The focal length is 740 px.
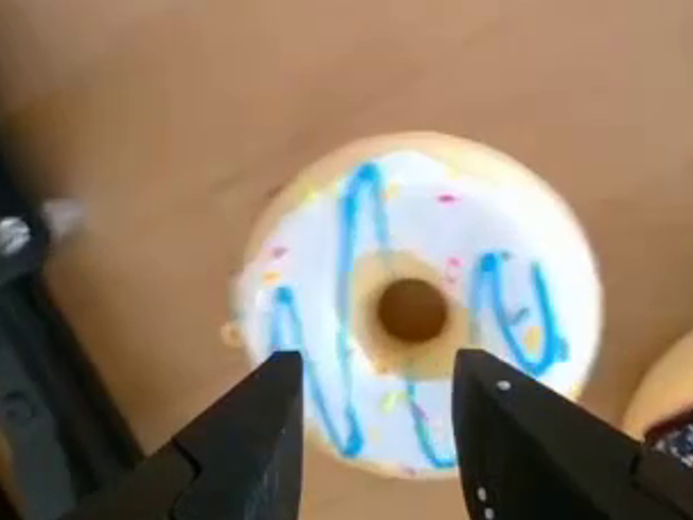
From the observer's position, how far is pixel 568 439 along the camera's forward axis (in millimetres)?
77

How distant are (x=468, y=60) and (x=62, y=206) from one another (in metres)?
0.118

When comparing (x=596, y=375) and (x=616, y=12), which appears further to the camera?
(x=596, y=375)

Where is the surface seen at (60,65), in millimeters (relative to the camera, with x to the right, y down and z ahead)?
(-79, -54, 196)

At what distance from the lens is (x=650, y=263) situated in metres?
0.185

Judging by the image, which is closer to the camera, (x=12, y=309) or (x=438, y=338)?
(x=438, y=338)

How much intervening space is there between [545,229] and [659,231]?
0.145 feet

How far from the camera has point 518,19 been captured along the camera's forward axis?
0.177m

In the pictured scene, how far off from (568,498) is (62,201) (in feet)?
0.567

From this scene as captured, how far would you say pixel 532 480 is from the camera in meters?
0.079

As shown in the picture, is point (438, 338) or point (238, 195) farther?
point (238, 195)

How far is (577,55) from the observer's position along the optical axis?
17.6cm

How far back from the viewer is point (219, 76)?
7.50 inches

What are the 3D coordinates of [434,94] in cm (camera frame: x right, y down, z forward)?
(2.1, -4.1, 18.3)

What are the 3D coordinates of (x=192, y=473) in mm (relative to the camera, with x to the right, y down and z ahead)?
(-14, 20, 67)

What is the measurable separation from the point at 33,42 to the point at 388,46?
98 millimetres

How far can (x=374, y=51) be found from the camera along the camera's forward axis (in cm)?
18.3

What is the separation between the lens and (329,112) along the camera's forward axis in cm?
18.8

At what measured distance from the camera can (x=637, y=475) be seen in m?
0.069

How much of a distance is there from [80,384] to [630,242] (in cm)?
15.2

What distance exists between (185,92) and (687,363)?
141 millimetres
